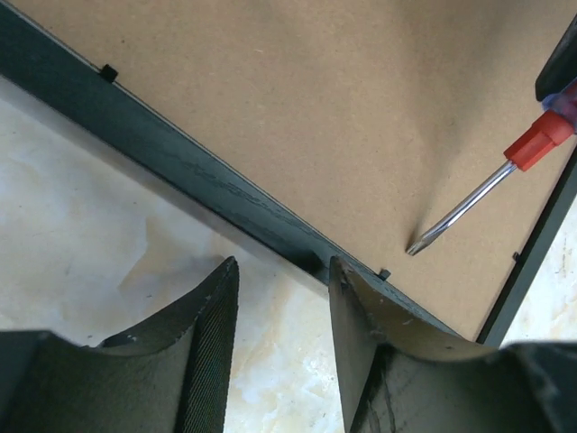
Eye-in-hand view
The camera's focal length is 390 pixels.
Along the viewing direction, how far away is the point at <522, 207> (inches)? A rough figure will do. Answer in a sentence. -> Judging by eye, the point at <522, 207> is 9 in from the camera.
Identify the one closer to the camera: the point at <457, 340> or the black rail at <166, 154>. Answer in a sentence. -> Out of the point at <457, 340> and the black rail at <166, 154>, closest to the camera is the point at <457, 340>.
The point at <105, 308> — depth (inches)? A rough figure will do. Answer in a sentence. -> The range from the camera to the point at <105, 308> is 5 in.
Tell me the distance from the viewpoint to the point at <45, 111>. Give it in inches. A rough figure will do. Answer in a sentence. -> The point at <45, 111> appears at a camera distance of 5 in.
In this picture, how far from the camera is the point at <196, 161> (inches)? A rough figure will do. Answer in a sentence. -> The scene depth at the point at <196, 161> is 5 in.
If I'm looking through this camera, how far away is the point at <271, 69> (inches)? A rough figure will do. Answer in a sentence. -> The range from the camera to the point at <271, 69> is 6 in.
